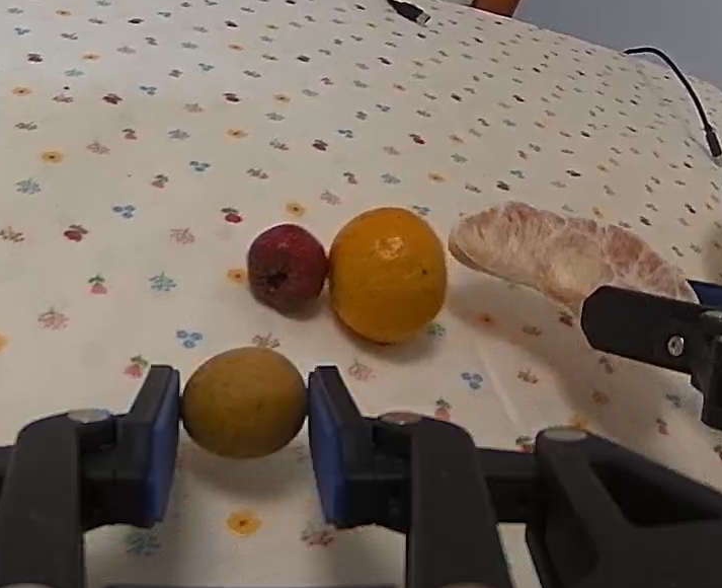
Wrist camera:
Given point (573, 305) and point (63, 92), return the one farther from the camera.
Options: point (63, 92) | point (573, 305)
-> point (63, 92)
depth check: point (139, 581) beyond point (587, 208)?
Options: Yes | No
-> No
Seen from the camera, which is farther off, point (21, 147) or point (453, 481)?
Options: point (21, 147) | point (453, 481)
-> point (21, 147)
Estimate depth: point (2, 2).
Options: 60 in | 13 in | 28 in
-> 13 in
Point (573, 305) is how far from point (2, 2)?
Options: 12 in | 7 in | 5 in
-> 12 in
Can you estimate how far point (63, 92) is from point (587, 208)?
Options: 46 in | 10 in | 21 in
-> 10 in
